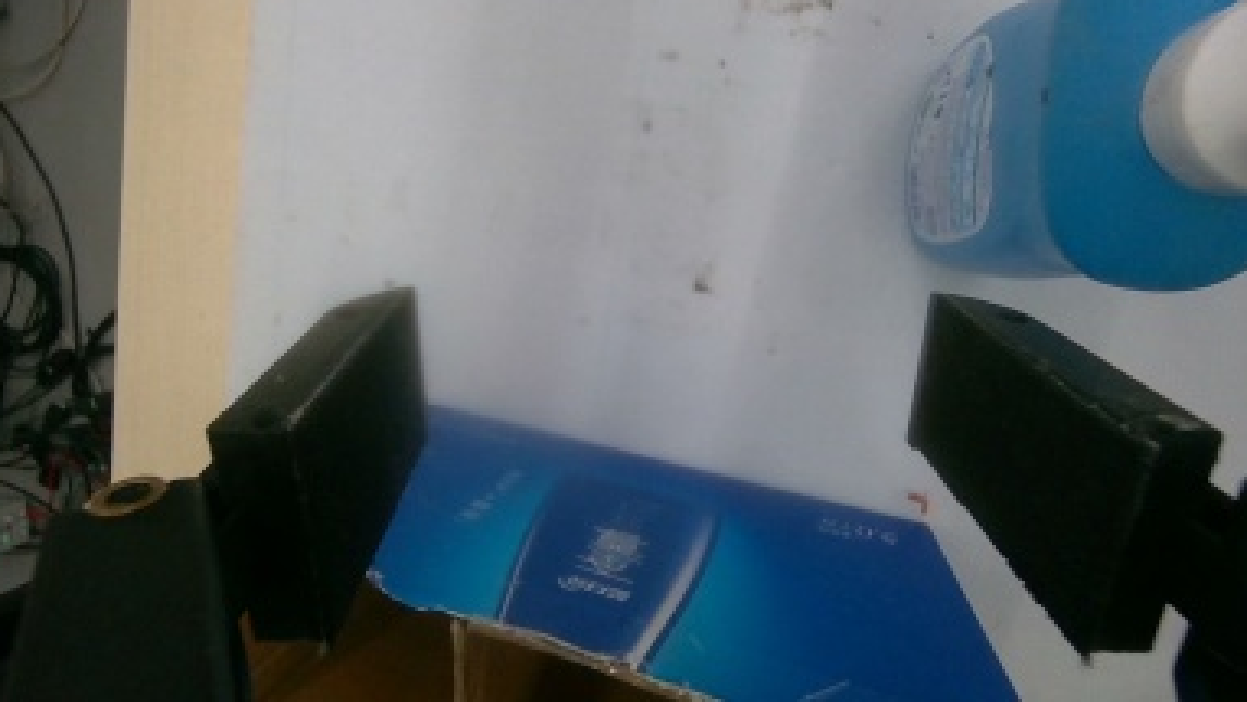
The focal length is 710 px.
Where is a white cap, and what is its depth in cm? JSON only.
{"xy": [1215, 106], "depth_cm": 11.2}
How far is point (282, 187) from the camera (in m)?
0.364
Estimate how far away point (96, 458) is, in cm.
126.5
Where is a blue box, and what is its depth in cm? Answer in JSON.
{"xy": [710, 582], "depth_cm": 22.7}
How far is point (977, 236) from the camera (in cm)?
20.5
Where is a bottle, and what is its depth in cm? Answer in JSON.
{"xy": [1098, 168], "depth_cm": 13.7}
